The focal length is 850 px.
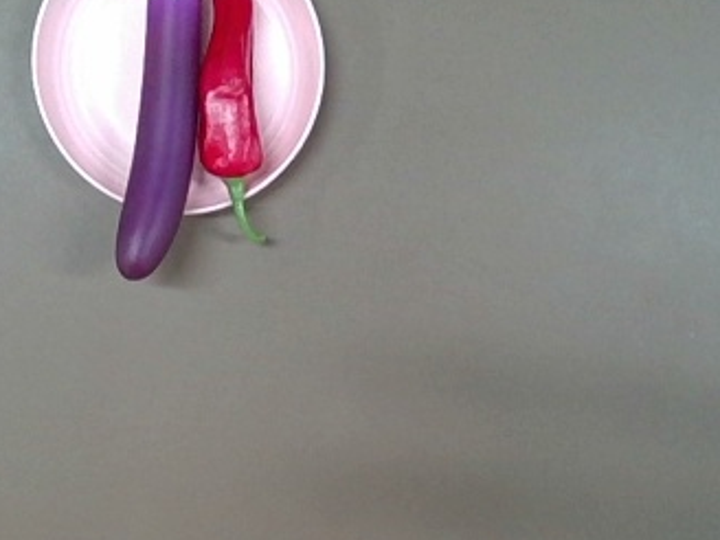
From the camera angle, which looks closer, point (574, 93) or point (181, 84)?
point (181, 84)

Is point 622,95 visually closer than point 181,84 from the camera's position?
No

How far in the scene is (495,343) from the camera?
646mm

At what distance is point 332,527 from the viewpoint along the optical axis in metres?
0.637

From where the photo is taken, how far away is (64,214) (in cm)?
60.6

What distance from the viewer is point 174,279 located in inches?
24.27

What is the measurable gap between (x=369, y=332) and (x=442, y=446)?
104 millimetres

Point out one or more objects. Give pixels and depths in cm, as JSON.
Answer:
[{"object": "pink plate", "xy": [77, 49], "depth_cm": 59.3}, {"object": "eggplant", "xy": [163, 117], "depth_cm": 55.1}]

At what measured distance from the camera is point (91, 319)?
0.611m

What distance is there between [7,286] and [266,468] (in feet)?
0.769

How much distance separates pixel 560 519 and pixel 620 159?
0.273 m

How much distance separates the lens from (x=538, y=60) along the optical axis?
641 mm

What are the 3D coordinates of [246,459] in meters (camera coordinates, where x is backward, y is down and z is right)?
(-0.627, 0.144, -0.086)

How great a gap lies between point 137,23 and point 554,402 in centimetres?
41.0

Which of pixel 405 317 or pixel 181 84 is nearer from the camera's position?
pixel 181 84

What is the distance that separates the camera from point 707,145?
2.158 feet

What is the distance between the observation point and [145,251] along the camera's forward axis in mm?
549

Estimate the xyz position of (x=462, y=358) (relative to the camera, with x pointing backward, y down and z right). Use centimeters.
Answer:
(-64.3, 6.8, 7.5)
